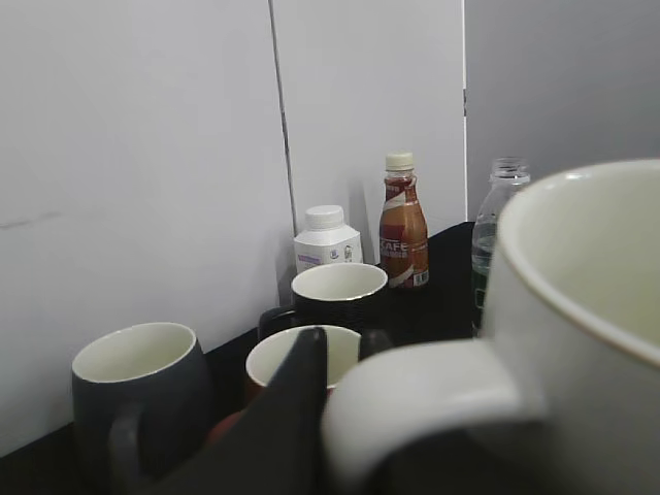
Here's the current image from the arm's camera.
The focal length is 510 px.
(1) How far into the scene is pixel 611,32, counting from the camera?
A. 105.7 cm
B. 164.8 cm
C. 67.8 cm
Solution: C
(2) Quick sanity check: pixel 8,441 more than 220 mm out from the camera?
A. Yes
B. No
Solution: A
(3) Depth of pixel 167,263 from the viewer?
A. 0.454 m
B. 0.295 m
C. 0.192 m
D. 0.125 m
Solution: A
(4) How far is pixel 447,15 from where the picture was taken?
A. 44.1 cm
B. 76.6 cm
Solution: B
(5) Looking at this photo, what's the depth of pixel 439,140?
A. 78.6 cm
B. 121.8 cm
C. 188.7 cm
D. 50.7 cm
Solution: A
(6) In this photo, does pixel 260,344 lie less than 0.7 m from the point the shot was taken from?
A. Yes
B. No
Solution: A
